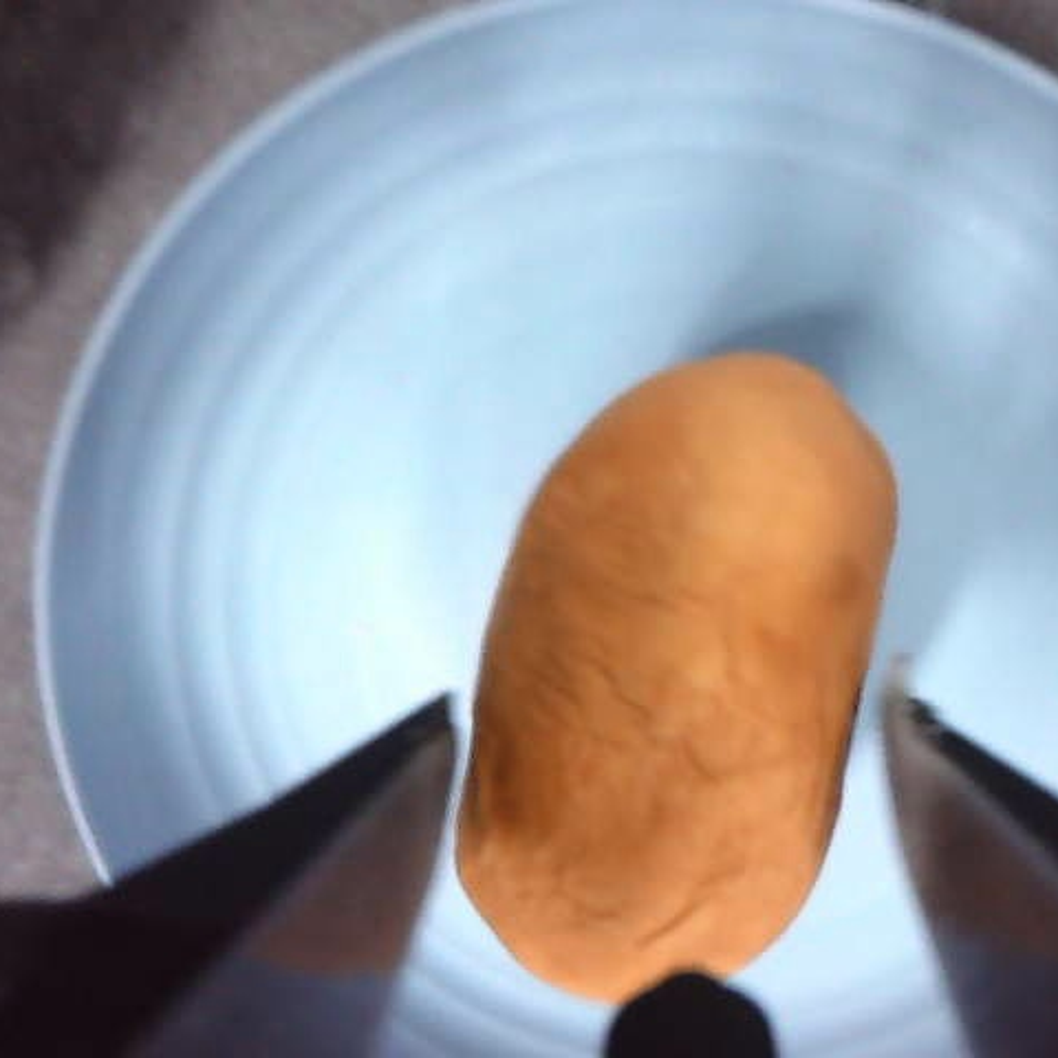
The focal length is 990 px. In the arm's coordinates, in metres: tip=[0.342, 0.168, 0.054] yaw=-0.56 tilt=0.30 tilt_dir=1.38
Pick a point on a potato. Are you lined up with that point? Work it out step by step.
Potato: pixel (679, 686)
Where the gripper would land: (673, 717)
Gap right in the image ≈ 0.003 m
Gap up in the image ≈ 0.009 m
Image right, in the arm's axes = (cos(yaw), sin(yaw)) = (cos(-0.56), sin(-0.56)) = (0.847, -0.531)
Image up, in the arm's axes = (-sin(yaw), cos(yaw)) = (0.531, 0.847)
Move = gap right * image right + gap up * image up = 0.003 * (0.847, -0.531) + 0.009 * (0.531, 0.847) = (0.007, 0.006) m
Goal = tip + move = (0.342, 0.168) + (0.007, 0.006) = (0.349, 0.174) m
Distance to move = sqrt(0.007^2 + 0.006^2) = 0.009 m
Lined up (within 0.02 m)? 0.009 < 0.02, so yes
